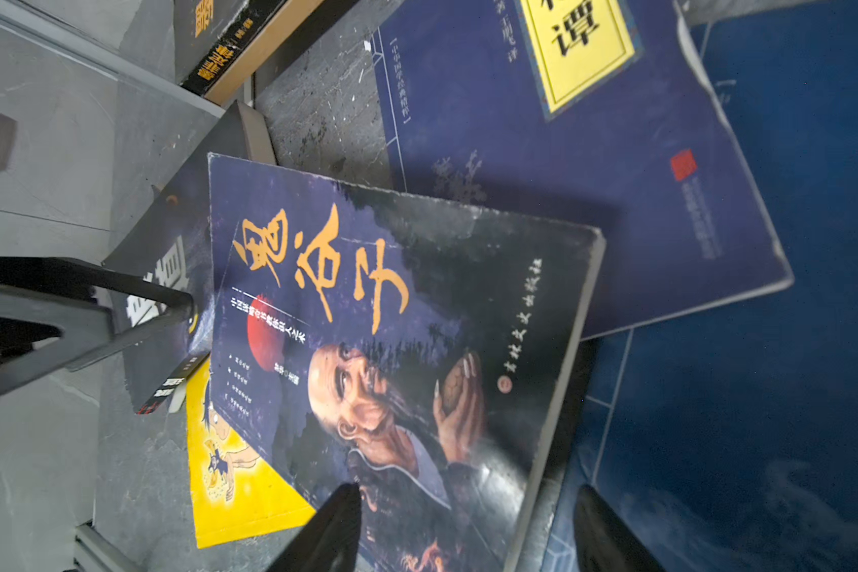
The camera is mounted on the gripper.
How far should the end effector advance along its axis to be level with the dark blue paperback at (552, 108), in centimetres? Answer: 8.0
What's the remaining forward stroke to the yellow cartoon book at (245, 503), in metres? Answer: 0.087
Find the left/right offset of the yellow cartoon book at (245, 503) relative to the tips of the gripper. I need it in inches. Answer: 5.7 to the left
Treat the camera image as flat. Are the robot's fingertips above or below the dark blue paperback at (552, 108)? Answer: below
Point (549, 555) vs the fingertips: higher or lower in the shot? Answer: lower
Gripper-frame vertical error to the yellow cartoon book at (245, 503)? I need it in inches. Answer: 4.9 down
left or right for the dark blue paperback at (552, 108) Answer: right
